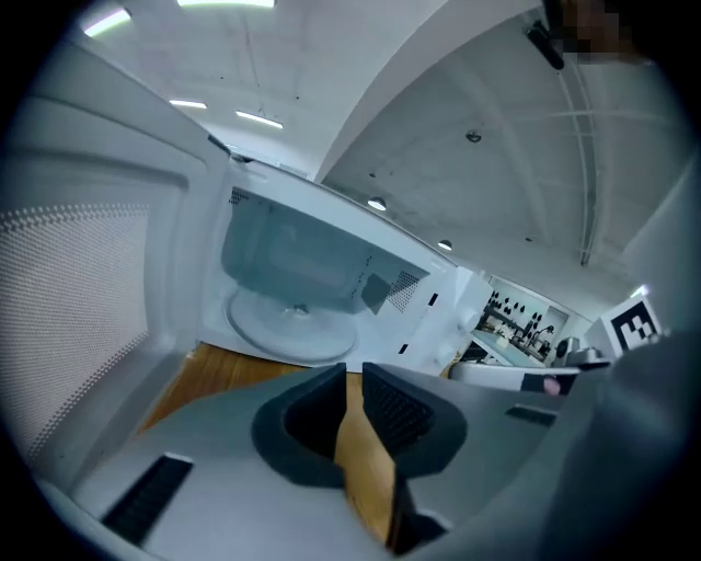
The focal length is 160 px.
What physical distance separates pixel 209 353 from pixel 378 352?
26.4 cm

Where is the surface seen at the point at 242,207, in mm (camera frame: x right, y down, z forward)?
(-140, -95, 180)

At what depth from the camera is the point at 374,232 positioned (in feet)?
0.603

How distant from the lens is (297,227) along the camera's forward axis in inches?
14.61

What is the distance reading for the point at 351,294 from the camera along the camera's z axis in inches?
18.08

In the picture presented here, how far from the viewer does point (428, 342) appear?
0.800ft

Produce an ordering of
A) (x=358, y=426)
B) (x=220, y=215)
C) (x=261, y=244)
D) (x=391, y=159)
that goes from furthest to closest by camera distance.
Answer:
(x=391, y=159) > (x=261, y=244) > (x=358, y=426) > (x=220, y=215)

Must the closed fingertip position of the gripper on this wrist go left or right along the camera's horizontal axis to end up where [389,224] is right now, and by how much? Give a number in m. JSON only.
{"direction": "right", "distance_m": 0.037}

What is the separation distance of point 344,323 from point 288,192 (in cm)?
27.5

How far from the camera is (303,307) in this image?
1.103ft

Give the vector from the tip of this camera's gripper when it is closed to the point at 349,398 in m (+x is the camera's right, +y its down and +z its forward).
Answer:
(-0.010, 0.126, 0.113)

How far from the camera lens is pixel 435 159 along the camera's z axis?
214.4 centimetres

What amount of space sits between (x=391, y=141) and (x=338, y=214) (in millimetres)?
3057

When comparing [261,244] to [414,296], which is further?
[261,244]

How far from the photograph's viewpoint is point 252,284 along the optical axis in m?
0.316

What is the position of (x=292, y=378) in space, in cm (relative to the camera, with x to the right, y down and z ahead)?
(-3.0, 5.1, 7.7)

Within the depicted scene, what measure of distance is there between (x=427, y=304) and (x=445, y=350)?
88 mm

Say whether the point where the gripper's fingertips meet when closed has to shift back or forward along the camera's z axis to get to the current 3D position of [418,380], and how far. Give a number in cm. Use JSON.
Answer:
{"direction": "back", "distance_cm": 3.7}

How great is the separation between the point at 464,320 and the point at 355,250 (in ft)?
0.983

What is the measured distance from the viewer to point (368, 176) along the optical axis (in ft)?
11.452

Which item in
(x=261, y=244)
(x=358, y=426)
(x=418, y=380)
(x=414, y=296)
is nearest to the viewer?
(x=418, y=380)

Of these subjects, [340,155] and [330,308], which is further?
[340,155]

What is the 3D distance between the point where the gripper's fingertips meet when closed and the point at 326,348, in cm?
15.5

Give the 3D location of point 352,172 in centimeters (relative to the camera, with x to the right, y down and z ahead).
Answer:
(2.4, -261.7, 354.0)

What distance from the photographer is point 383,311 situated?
1.007ft

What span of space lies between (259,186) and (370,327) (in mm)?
295

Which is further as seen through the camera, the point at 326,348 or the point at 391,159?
the point at 391,159
